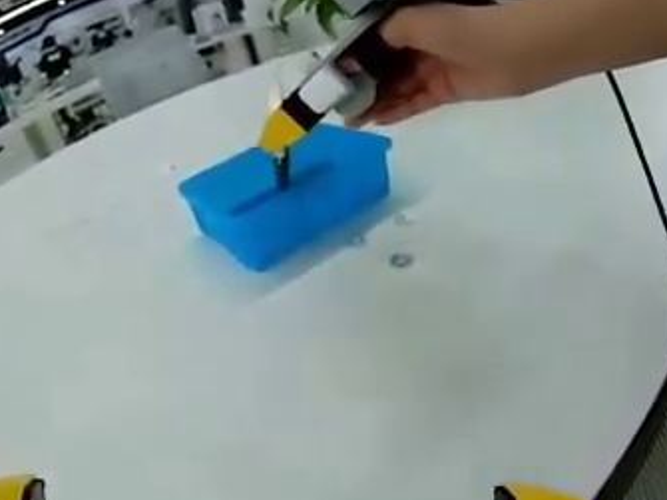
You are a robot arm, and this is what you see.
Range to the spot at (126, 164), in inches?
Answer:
24.9 inches
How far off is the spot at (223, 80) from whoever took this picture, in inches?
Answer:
41.1 inches
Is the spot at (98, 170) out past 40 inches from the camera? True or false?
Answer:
false
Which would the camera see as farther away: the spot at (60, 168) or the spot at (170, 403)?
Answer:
the spot at (60, 168)
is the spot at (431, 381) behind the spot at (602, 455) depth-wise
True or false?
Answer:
true
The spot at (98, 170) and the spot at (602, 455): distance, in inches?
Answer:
30.4 inches
